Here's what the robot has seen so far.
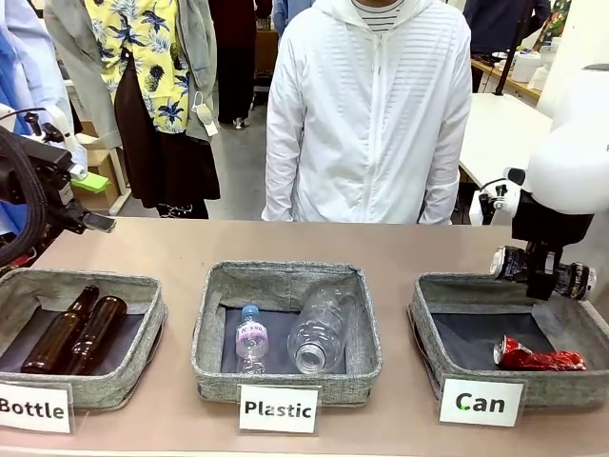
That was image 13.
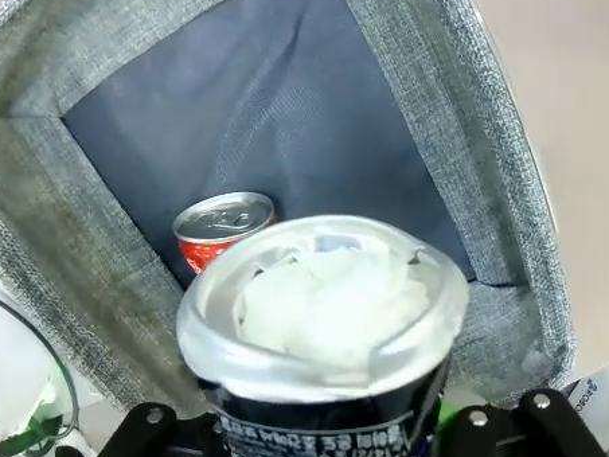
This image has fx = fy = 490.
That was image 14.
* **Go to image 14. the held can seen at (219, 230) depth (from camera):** 22.0 cm
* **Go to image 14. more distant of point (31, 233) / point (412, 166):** Point (412, 166)
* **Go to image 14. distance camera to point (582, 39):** 21.9 cm
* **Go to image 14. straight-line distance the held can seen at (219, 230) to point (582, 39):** 21.6 cm
